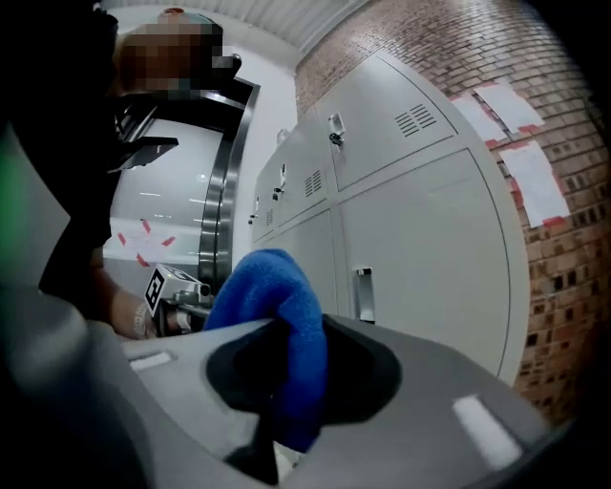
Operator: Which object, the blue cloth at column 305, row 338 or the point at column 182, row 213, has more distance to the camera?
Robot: The point at column 182, row 213
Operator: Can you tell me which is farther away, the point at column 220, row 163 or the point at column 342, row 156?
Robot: The point at column 220, row 163
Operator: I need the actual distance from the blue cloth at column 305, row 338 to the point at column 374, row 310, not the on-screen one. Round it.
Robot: 20 cm
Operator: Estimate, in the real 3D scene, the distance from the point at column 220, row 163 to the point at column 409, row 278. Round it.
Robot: 132 cm
